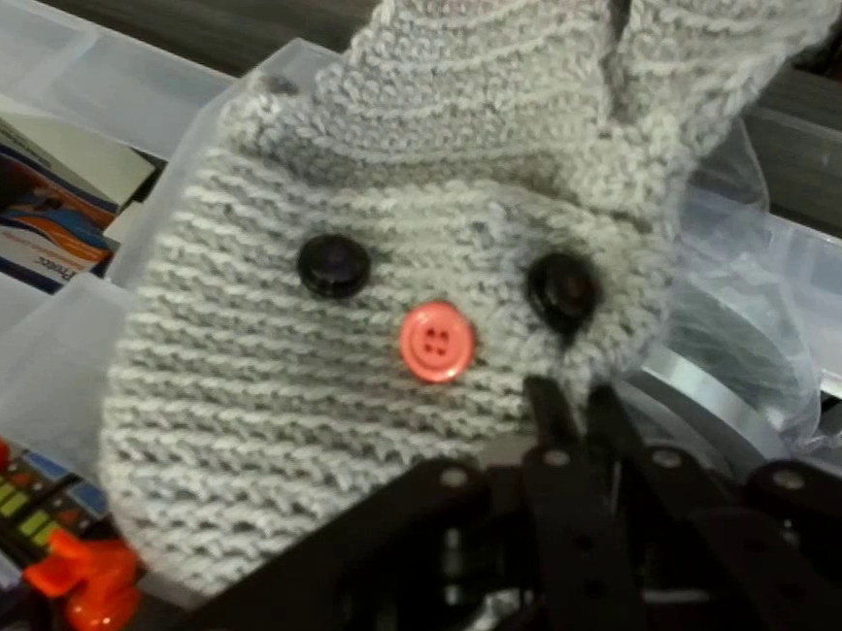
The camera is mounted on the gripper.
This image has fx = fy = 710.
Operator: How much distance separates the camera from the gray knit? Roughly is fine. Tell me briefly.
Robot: From the lens, the gray knit is about 17 centimetres away.
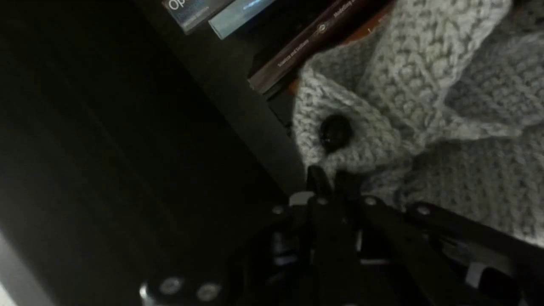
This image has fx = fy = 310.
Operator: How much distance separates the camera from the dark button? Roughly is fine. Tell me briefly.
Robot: From the lens, the dark button is about 15 centimetres away.
